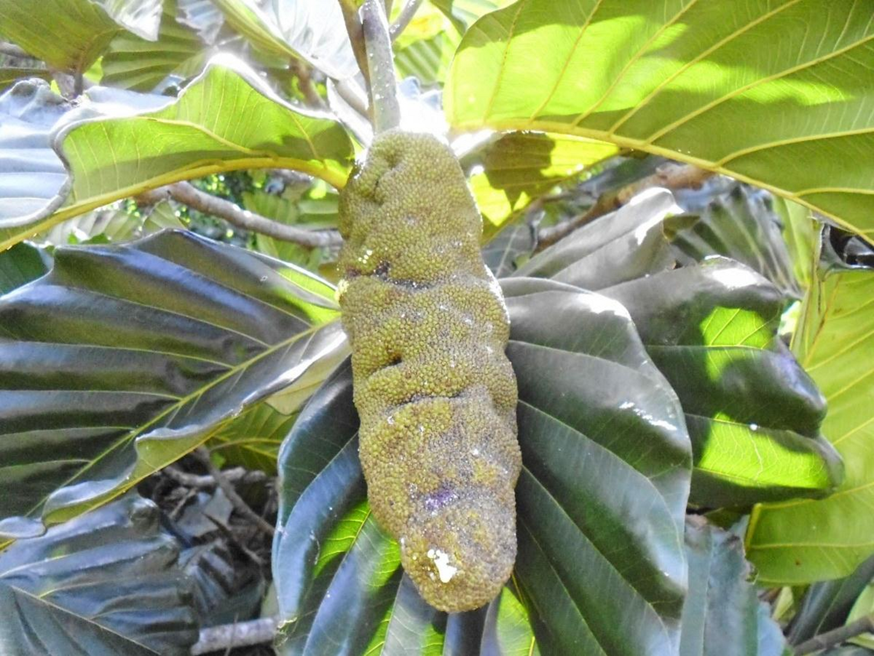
1. What's the z-distance of the breadfruit fruit from the camera? (Unit: inches) Just the number.
15.8
2. How much distance lies between the breadfruit fruit at (429, 368) and the green leaf at (707, 355), point to point? (Unit: inches) Just the number.
5.1
3. Let me know the length of the breadfruit fruit. (Unit: inches) Just the number.
7.2
